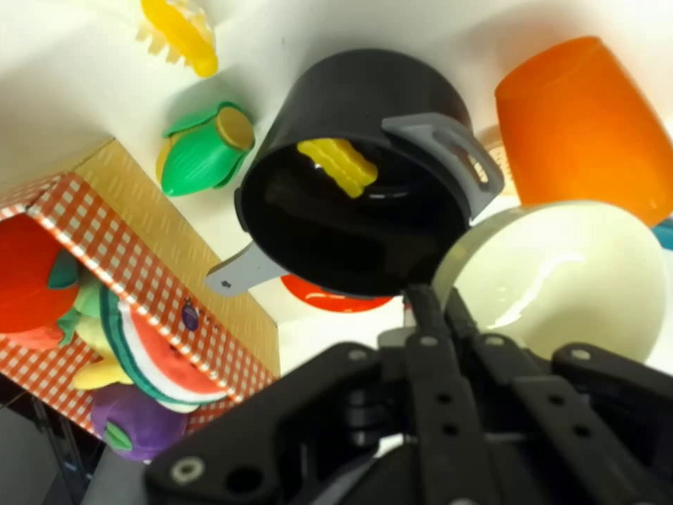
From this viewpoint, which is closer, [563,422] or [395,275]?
[563,422]

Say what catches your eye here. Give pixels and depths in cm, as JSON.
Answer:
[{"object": "black pot", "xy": [332, 227], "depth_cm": 32.4}, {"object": "bowl", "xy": [561, 273], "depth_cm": 19.6}]

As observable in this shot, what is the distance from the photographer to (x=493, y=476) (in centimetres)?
7.6

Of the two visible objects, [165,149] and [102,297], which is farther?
[102,297]

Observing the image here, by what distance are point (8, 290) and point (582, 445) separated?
0.324 meters

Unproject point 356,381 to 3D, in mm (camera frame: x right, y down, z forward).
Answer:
(4, 28, 113)

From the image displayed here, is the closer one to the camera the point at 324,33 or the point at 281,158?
the point at 324,33

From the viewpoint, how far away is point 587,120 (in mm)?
227

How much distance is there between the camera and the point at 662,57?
0.847ft

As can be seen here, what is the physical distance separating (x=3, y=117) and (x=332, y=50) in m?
0.234

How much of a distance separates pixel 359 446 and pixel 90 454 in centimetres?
247.9

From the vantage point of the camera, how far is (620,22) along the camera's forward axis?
9.82 inches

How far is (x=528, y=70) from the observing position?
0.256 metres

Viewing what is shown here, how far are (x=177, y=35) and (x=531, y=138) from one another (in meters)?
0.184

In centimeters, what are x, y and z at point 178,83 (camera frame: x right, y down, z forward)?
(-9.5, -10.2, 31.0)

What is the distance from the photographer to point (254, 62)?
0.293m

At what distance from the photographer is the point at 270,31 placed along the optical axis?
0.278 m

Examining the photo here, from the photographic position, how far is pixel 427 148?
0.726 ft
